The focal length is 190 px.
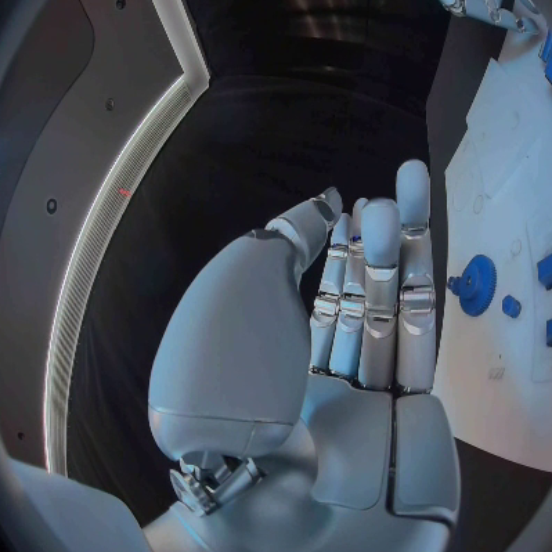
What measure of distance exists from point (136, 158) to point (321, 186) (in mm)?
1519

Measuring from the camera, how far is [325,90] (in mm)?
941

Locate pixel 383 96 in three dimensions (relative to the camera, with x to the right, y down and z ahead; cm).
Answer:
(63.6, -86.8, 79.7)

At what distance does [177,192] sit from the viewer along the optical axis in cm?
106.3

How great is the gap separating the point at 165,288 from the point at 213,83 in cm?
169.2

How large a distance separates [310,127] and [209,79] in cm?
141.0

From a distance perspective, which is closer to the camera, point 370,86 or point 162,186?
point 370,86

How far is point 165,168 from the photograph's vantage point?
3.940 feet

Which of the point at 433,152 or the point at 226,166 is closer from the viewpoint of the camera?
the point at 433,152

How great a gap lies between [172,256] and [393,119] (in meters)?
1.351

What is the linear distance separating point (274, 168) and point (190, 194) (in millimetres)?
529

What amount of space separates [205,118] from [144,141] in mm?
573

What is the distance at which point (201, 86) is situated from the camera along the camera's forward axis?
56.42 inches

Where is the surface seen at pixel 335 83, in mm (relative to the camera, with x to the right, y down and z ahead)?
(373, -1011, 930)

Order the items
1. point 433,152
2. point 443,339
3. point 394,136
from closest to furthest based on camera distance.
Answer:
point 443,339
point 433,152
point 394,136

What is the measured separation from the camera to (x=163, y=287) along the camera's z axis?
0.901 m

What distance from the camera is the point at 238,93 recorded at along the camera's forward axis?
3.986 feet

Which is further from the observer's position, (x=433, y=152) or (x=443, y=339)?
(x=433, y=152)

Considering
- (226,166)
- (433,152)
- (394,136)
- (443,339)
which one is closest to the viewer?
(443,339)

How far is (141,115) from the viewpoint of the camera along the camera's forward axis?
118.4 centimetres

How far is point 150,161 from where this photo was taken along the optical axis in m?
1.300

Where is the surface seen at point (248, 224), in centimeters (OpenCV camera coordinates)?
(-12.7, -18.5, 83.4)

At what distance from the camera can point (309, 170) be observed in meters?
0.815
